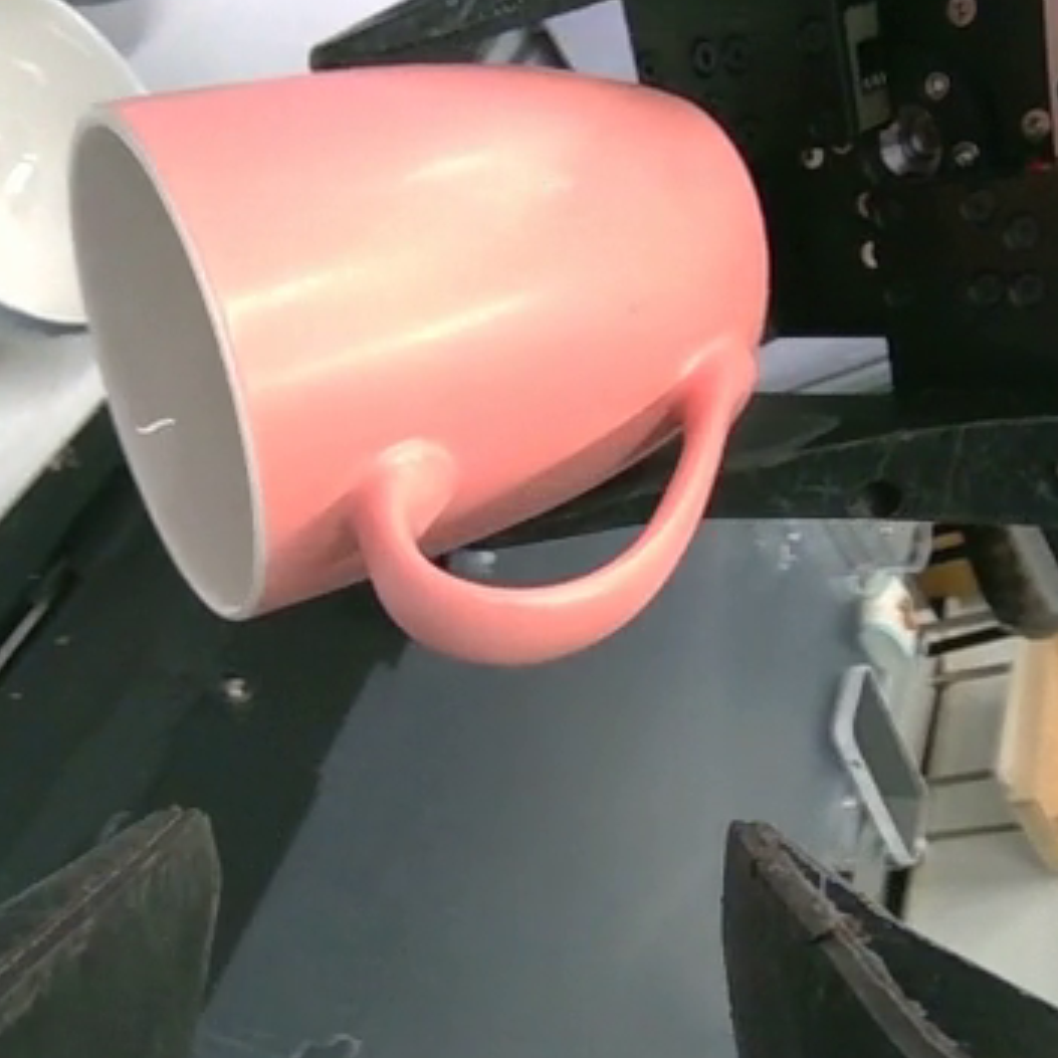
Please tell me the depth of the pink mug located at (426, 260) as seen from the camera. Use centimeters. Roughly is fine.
19 cm.
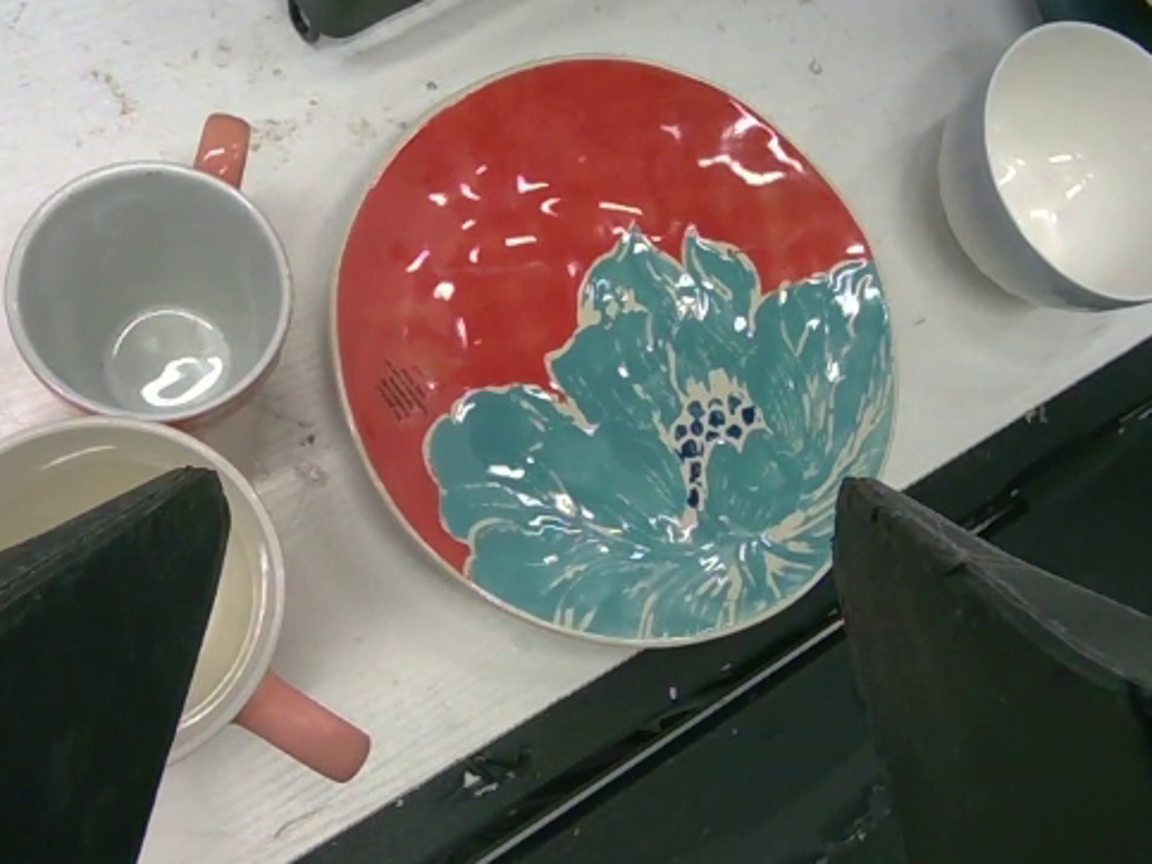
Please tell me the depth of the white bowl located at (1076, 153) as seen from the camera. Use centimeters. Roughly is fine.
45 cm.
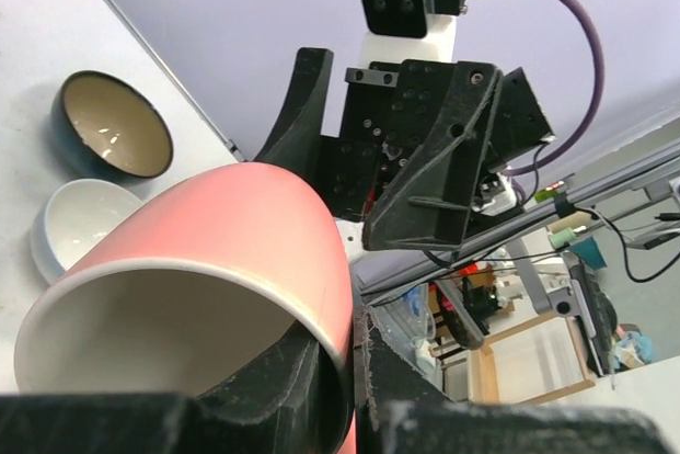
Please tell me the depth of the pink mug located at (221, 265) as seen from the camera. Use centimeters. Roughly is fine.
10 cm.
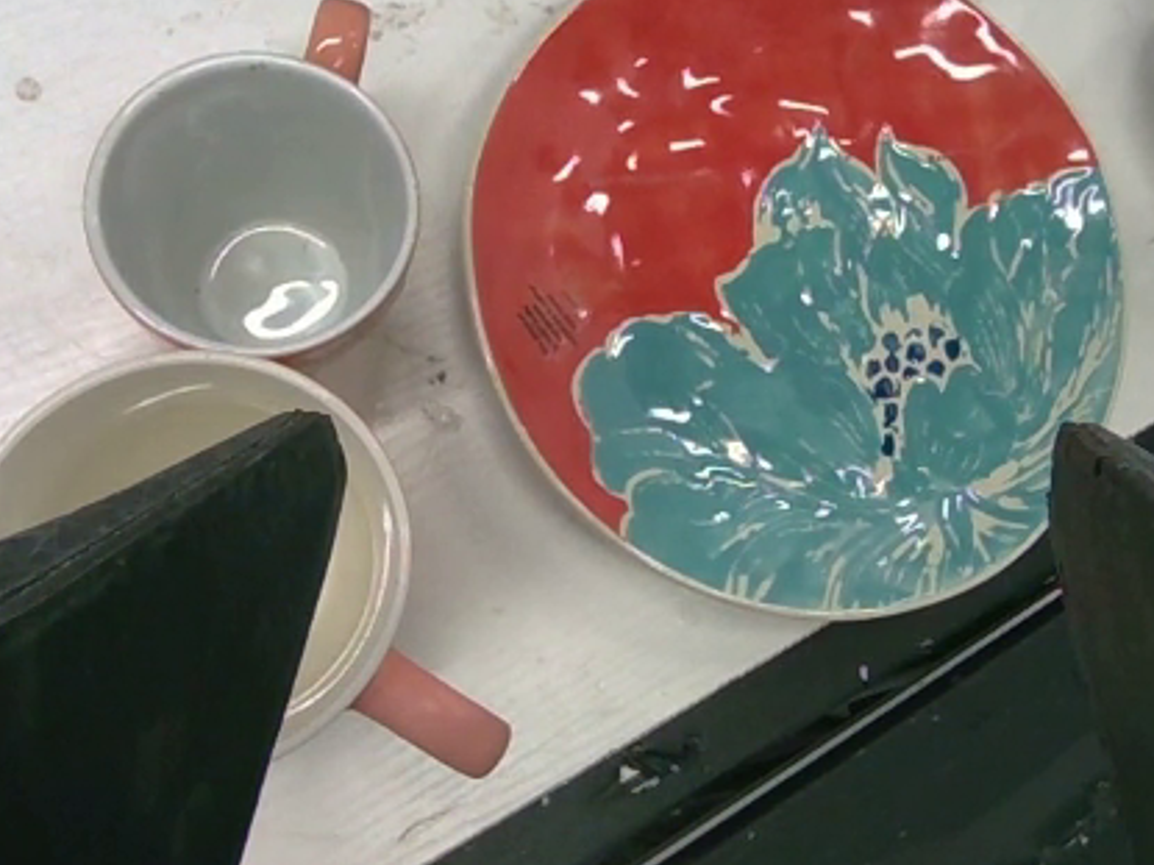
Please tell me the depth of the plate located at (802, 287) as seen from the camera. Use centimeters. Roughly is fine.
38 cm.
